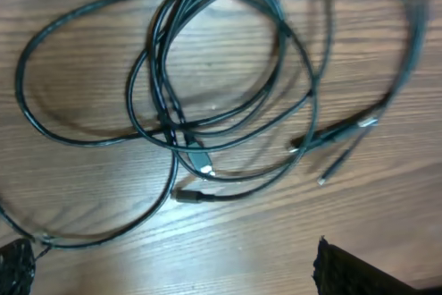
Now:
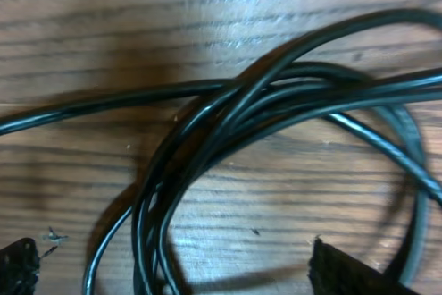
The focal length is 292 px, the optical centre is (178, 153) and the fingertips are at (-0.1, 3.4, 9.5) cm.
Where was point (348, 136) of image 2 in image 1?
[245, 6]
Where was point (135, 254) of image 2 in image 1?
[151, 79]
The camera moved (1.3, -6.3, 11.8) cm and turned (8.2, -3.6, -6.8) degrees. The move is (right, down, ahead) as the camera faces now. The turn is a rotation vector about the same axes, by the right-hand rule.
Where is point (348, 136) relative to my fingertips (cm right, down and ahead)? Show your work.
In image 1: (245, 6)
Lens distortion: small
With the camera's turn undone = (245, 6) rotated by (-8.2, 3.6, 6.8) degrees = (274, 62)
Disparity in x = 274 − 348 = -74 px
Pixels from centre = 274 − 178 = 96 px
Depth = (focal length × move right − pixels from centre × move ahead) / disparity = (292 × 1.3 − 96 × 11.8) / (-74) = (379.6 − 1132.8) / (-74) = -753.2 / (-74) = 10.2 cm
Right of the camera = (x − centre x) × depth / focal length = (348 − 178) × 10.2 / 292 = 5.9 cm
Down from the camera = (y − centre y) × depth / focal length = (136 − 153) × 10.2 / 292 = -0.6 cm
Offset = (right, down, depth) − fingertips = (5.9, -0.6, 10.2) − (-0.1, 3.4, 9.5) = (6.0, -4.0, 0.7) cm
Is that point where the fingertips would close? no
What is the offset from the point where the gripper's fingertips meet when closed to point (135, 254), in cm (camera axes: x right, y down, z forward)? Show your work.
In image 1: (151, 79)
Lens distortion: small
With the camera's turn undone = (151, 79) rotated by (-8.2, 3.6, 6.8) degrees = (176, 121)
Disparity in y = 121 − 254 = -133 px
Pixels from centre = 121 − 153 = -32 px
Depth = (focal length × move down − pixels from centre × move ahead) / disparity = (292 × (-6.3) − (-32) × 11.8) / (-133) = (-1839.6 − (-377.6)) / (-133) = -1462 / (-133) = 11.0 cm
Right of the camera = (x − centre x) × depth / focal length = (135 − 178) × 11.0 / 292 = -1.6 cm
Down from the camera = (y − centre y) × depth / focal length = (254 − 153) × 11.0 / 292 = 3.8 cm
Offset = (right, down, depth) − fingertips = (-1.6, 3.8, 11.0) − (-0.1, 3.4, 9.5) = (-1.5, 0.4, 1.5) cm
Is that point where the fingertips would close? maybe
